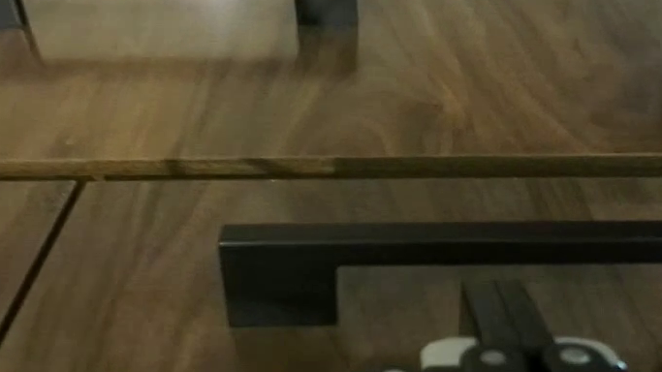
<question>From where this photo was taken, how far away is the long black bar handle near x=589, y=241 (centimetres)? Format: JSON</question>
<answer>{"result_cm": 20.1}</answer>
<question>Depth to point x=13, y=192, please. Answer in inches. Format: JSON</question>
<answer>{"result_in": 11.3}</answer>
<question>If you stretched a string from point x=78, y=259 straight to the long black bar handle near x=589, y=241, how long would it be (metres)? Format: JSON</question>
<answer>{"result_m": 0.171}</answer>
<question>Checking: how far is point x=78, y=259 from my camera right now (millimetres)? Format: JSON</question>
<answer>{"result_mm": 252}</answer>
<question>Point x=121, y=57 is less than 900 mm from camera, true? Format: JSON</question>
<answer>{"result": true}</answer>
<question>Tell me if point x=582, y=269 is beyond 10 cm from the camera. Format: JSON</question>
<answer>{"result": true}</answer>
